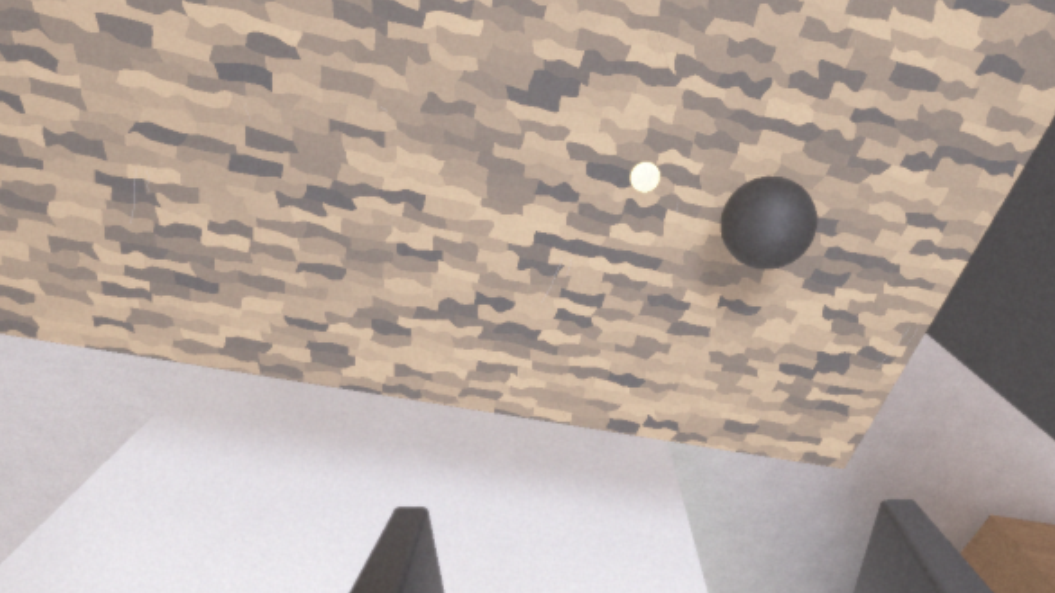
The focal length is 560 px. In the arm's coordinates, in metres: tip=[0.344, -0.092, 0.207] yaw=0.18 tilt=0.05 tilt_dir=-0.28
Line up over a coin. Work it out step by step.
Coin: at (644, 177)
Going straight down, the gripper lands at: (580, 166)
Offset right in the image ≈ 0.040 m
Offset up in the image ≈ -0.007 m
Image right, in the arm's axes = (cos(yaw), sin(yaw)) = (cos(0.18), sin(0.18)) = (0.984, 0.179)
Image up, in the arm's axes = (-sin(yaw), cos(yaw)) = (-0.179, 0.984)
Move = offset right × image right + offset up × image up = 0.040 × (0.984, 0.179) + (-0.007) × (-0.179, 0.984) = (0.041, 0.000) m
Target = tip + move = (0.344, -0.092) + (0.041, 0.000) = (0.385, -0.092) m
Length of the move = √(0.041² + 0.000²) = 0.041 m
Already lined up (within 0.02 m)? 0.041 ≥ 0.02, so no
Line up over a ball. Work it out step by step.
Ball: at (769, 222)
Going straight down, the gripper lands at: (580, 166)
Offset right in the image ≈ 0.105 m
Offset up in the image ≈ -0.022 m
Image right, in the arm's axes = (cos(yaw), sin(yaw)) = (cos(0.18), sin(0.18)) = (0.984, 0.179)
Image up, in the arm's axes = (-sin(yaw), cos(yaw)) = (-0.179, 0.984)
Move = offset right × image right + offset up × image up = 0.105 × (0.984, 0.179) + (-0.022) × (-0.179, 0.984) = (0.107, -0.003) m
Target = tip + move = (0.344, -0.092) + (0.107, -0.003) = (0.451, -0.095) m
Length of the move = √(0.107² + (-0.003)²) = 0.107 m
Already lined up (within 0.02 m)? 0.107 ≥ 0.02, so no
